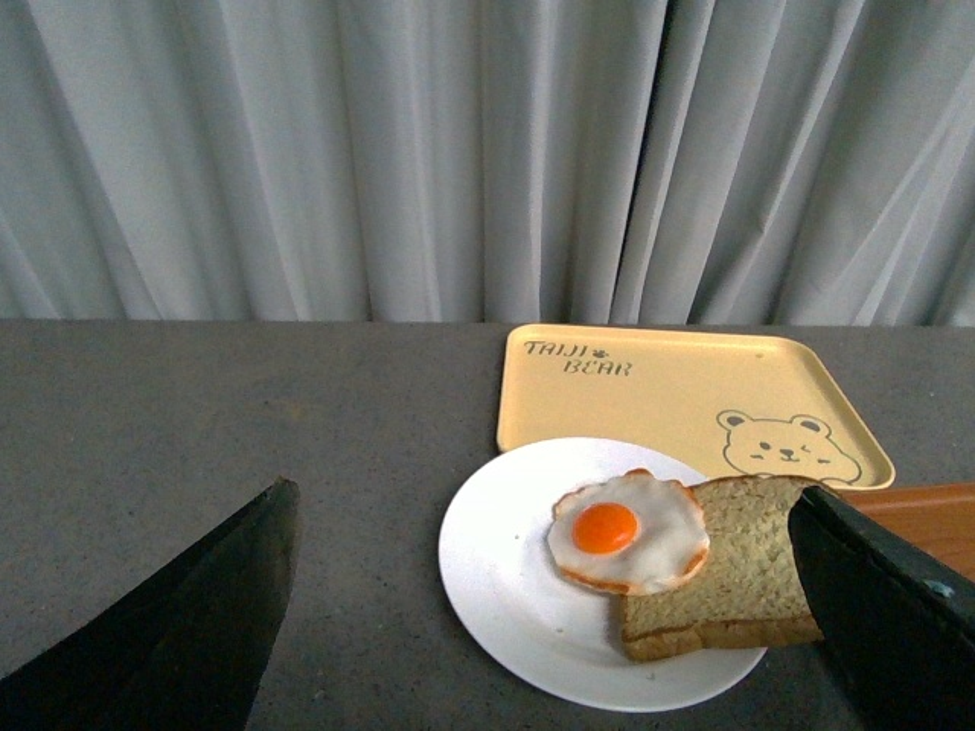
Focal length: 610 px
After mirroring the image top-to-bottom, on which side of the gripper, left or right, would the fried egg @ (628, 533) sit? right
From the wrist camera's view, if the gripper slides right, is it moving toward or away from the fried egg @ (628, 533)? toward
